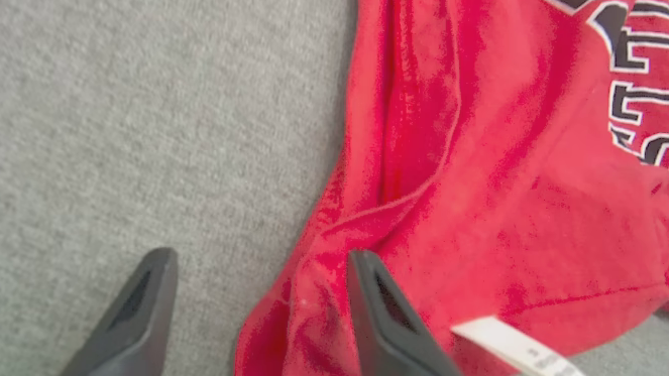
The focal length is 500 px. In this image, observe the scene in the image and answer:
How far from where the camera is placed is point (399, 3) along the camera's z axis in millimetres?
180

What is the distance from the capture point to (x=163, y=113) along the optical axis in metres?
0.12

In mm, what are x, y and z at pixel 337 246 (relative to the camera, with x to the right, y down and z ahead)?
(1, 15, 124)

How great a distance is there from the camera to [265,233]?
0.403 feet

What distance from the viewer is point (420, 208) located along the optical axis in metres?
0.14

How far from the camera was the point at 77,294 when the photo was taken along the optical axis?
9.0cm

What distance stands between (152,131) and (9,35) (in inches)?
1.44

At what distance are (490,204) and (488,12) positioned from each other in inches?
2.74

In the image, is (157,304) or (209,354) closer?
(157,304)

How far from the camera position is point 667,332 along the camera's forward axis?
0.785ft

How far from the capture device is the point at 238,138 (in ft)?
0.42

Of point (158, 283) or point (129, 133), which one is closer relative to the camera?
point (158, 283)

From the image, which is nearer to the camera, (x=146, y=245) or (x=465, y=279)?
(x=146, y=245)

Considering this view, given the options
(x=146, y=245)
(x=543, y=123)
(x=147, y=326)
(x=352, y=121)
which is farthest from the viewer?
(x=543, y=123)

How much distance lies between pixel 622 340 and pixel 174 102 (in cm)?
19.8

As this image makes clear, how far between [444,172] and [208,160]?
68 mm

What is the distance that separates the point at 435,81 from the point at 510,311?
7.6 cm

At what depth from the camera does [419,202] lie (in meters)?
0.14

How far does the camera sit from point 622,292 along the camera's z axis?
0.18 metres

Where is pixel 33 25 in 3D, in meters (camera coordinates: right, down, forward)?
(-0.067, -0.037, 0.103)

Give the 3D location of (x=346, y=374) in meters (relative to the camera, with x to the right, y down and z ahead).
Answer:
(0.003, 0.044, 0.114)

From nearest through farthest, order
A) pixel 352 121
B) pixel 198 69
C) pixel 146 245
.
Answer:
pixel 146 245 < pixel 198 69 < pixel 352 121

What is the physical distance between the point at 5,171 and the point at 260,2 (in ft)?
0.31
